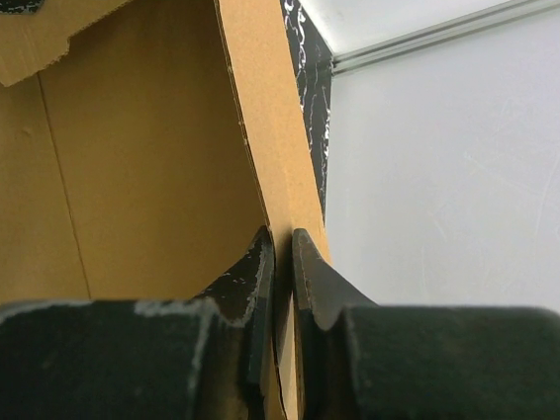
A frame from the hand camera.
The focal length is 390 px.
* **the cardboard located at (129, 163) lateral offset:** left: 7.4 cm
* **the cardboard located at (129, 163) depth:** 18.8 cm
